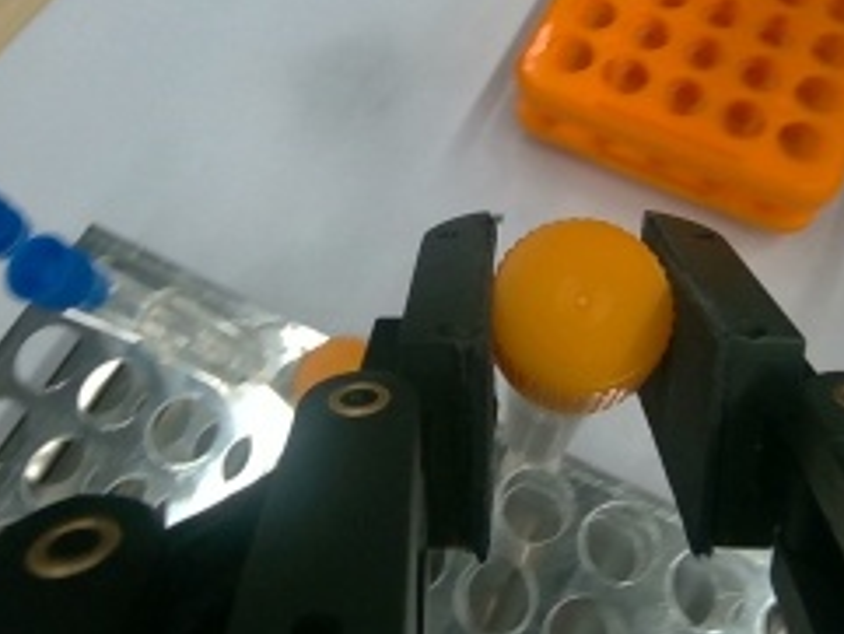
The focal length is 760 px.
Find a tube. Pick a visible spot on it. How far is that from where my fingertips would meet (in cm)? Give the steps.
Where the fingertips would meet: at (562, 278), depth ≈ 11.4 cm
Tube: at (579, 317), depth ≈ 8.6 cm
Forward = object depth - fingertip depth = 8.6 - 11.4 = -2.8 cm
Right of the fingertips ≈ 0.0 cm
Down from the fingertips ≈ 0.3 cm
Distance = √(forward² + right² + down²) = √((-2.8)² + 0.0² + 0.3²) = 2.8 cm
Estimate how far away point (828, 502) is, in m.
0.064
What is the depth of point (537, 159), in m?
0.324
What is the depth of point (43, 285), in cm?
17.1
